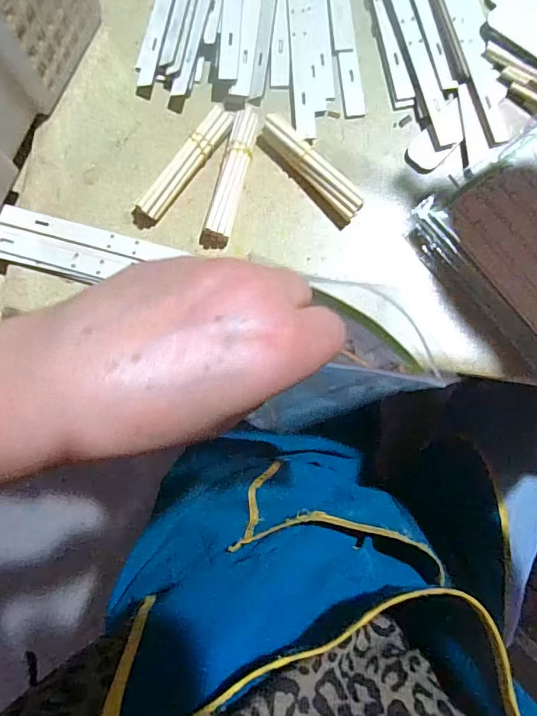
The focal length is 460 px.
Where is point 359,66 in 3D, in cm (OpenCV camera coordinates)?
(7.5, -23.8, 38.0)

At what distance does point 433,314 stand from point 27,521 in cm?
105.7

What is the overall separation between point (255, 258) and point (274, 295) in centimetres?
19.5

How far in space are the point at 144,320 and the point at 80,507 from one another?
3.486 ft

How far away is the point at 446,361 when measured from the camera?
1.173 ft

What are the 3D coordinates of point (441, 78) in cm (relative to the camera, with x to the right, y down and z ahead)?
(13.7, -22.2, 36.9)

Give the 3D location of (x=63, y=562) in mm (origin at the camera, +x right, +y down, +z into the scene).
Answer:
(-468, 467, 1061)

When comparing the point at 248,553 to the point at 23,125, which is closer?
the point at 23,125

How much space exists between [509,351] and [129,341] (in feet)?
0.957

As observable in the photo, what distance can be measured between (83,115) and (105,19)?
0.086 m

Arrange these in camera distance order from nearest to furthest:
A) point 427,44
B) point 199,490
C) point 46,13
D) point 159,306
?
point 159,306 < point 46,13 < point 427,44 < point 199,490

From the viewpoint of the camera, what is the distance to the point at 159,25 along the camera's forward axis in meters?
0.373

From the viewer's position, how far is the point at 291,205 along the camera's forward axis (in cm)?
37.1

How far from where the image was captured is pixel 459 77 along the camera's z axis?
369 millimetres

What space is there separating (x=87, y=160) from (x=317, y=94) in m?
0.193

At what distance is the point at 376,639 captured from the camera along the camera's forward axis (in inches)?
11.12

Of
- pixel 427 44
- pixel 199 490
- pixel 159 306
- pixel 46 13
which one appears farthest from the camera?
pixel 199 490

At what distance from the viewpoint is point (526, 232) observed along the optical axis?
337 millimetres

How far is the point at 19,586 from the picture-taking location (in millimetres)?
1042

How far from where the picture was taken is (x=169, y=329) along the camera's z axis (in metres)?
0.165

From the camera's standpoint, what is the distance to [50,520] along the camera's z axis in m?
1.072

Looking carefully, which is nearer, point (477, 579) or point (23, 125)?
point (23, 125)

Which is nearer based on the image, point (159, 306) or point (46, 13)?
point (159, 306)
